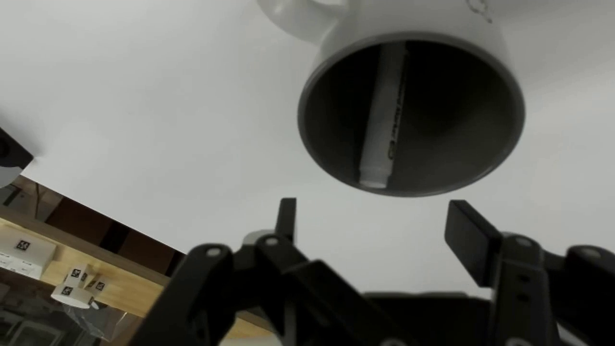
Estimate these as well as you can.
Query: Does the spot at (388, 188) or the spot at (202, 181) sit farther from the camera?
Result: I'd go with the spot at (202, 181).
Query: How much distance separates the camera from the spot at (228, 180)? Answer in millimetres.
Result: Somewhere near 424 millimeters.
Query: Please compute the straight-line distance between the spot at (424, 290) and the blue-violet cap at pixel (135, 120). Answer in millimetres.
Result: I can't answer that: there isn't a blue-violet cap in the photo.
Query: Which lies at the greater depth: the pen or the spot at (162, 53)?
Result: The farther one is the spot at (162, 53).
